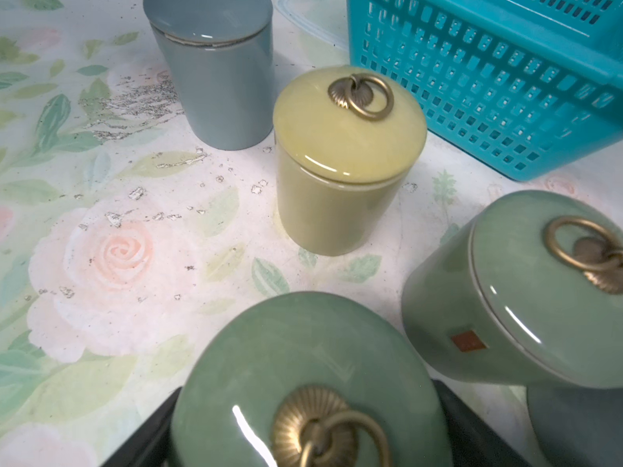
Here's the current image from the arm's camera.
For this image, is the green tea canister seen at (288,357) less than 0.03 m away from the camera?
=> No.
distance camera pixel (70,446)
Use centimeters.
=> 13.3 cm, roughly.
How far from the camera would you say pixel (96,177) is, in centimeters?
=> That's 20.4 cm.
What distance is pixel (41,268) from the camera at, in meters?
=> Close to 0.170 m.
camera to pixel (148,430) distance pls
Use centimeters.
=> Looks like 7.0 cm.
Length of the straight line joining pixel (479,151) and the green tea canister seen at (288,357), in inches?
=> approx 10.0 in
